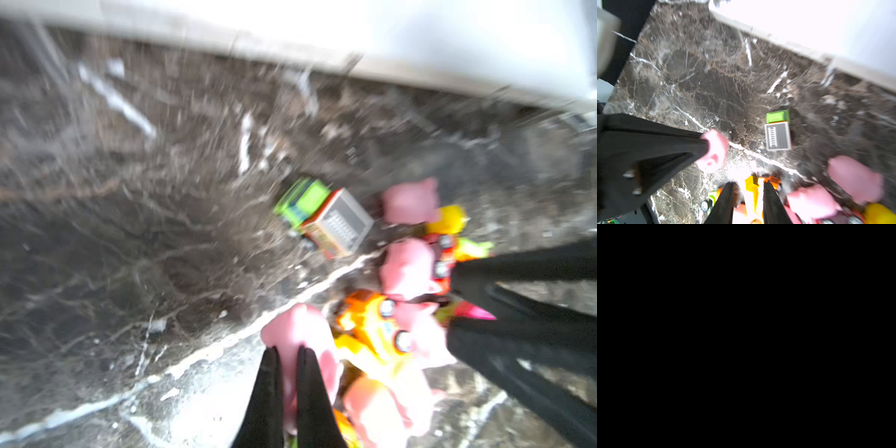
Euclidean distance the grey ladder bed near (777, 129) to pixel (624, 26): 51.7 cm.
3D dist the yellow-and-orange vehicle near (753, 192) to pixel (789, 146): 7.3 cm.
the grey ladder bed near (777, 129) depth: 14.2 cm.
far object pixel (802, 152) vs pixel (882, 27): Pixel (802, 152).
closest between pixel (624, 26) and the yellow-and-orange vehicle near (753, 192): The yellow-and-orange vehicle near (753, 192).
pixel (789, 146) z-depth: 13.4 cm.
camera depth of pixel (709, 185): 20.6 cm.
